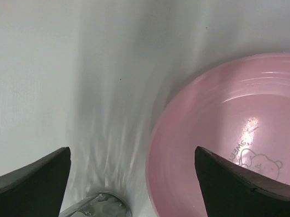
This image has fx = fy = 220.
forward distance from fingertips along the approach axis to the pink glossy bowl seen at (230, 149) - 3.0 centimeters
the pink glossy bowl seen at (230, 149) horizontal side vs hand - right
